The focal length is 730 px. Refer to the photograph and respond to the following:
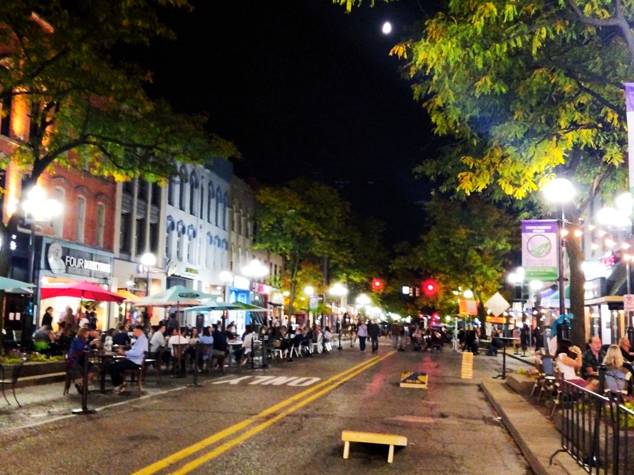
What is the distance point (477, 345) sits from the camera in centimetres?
4538

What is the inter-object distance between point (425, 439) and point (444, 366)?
19.8 meters

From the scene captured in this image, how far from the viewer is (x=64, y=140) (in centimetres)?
2176

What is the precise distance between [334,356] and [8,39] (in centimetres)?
2200

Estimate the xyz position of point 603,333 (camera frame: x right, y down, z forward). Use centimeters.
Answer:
(1468, 491, 3674)

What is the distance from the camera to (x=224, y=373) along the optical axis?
75.6 ft

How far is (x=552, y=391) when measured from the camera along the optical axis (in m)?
15.5

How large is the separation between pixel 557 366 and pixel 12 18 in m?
15.1

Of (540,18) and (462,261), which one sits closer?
(540,18)

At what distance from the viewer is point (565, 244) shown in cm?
1933

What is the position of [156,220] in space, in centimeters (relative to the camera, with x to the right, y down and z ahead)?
(-925, -98, 4230)

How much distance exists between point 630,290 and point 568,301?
18056mm

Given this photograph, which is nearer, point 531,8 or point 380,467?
point 380,467

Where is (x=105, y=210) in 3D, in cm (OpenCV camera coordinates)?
(-1062, -134, 3701)

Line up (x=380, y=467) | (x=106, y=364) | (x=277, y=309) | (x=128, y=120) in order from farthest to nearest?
(x=277, y=309), (x=128, y=120), (x=106, y=364), (x=380, y=467)

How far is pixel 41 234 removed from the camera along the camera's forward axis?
31355 mm

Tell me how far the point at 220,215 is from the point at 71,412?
40.0 metres

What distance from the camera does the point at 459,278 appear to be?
167 feet

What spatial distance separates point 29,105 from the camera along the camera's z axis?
21841 millimetres

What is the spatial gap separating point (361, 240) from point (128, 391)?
53.7 meters

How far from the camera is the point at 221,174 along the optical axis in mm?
52034

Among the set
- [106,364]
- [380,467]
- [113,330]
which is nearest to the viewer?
[380,467]

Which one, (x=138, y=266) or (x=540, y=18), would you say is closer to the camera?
(x=540, y=18)
